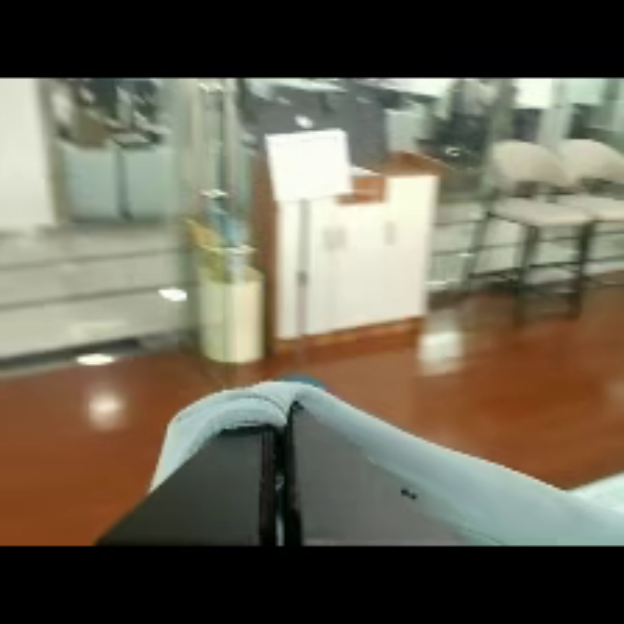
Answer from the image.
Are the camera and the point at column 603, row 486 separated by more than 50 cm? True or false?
true
